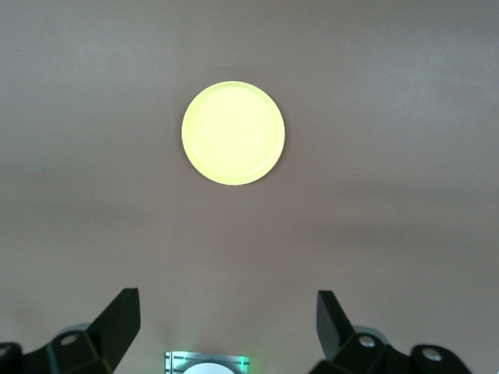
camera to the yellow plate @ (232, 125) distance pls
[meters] Roughly 0.548 meters from the viewpoint.
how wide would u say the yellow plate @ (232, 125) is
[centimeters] Best guess: 18.4 centimeters.
